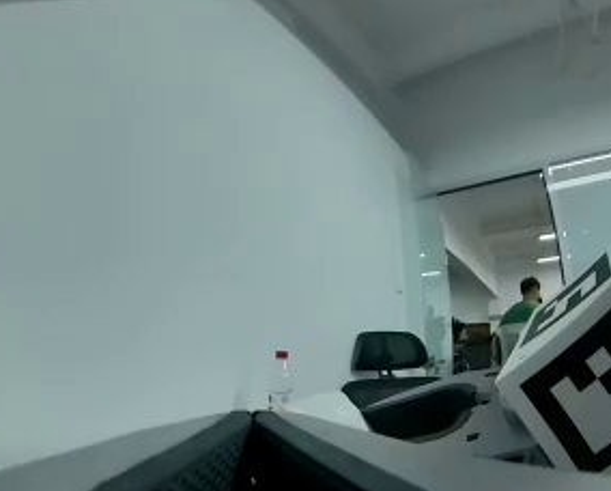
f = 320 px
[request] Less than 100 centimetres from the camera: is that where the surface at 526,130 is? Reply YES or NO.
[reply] NO
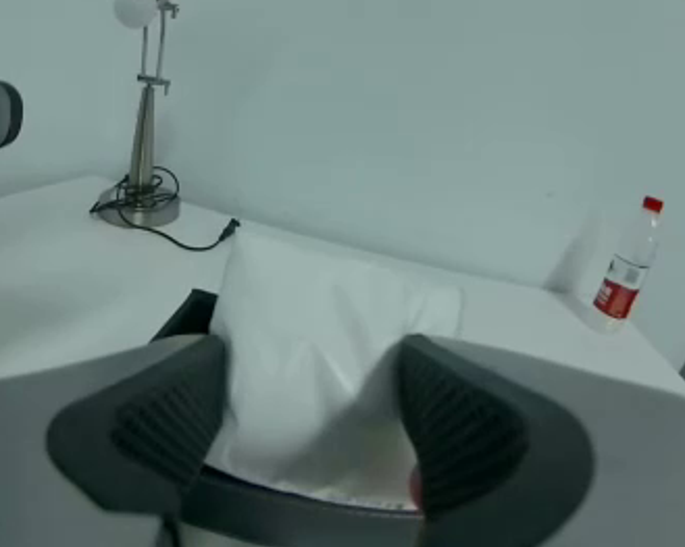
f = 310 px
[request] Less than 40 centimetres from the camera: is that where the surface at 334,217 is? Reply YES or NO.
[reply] NO
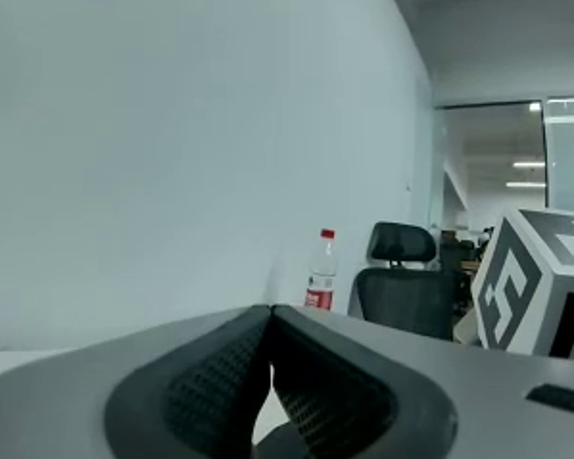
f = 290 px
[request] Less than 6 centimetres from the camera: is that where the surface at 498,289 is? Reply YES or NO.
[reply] NO
